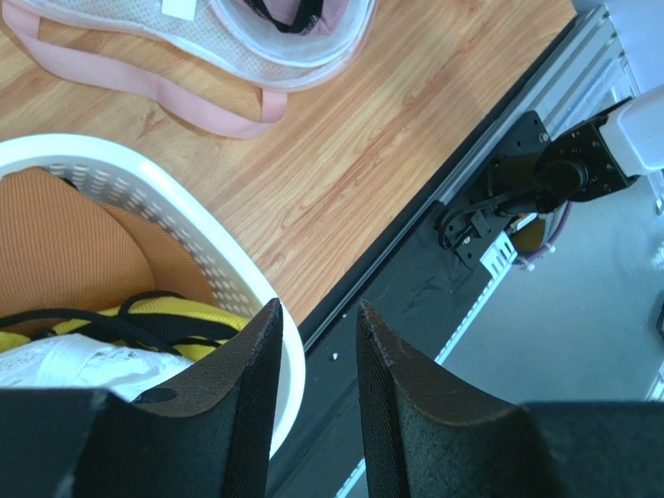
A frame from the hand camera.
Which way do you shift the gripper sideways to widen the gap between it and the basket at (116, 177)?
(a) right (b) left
a

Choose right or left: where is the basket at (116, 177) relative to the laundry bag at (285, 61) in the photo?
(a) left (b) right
a

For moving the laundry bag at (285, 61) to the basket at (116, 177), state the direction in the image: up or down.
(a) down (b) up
a

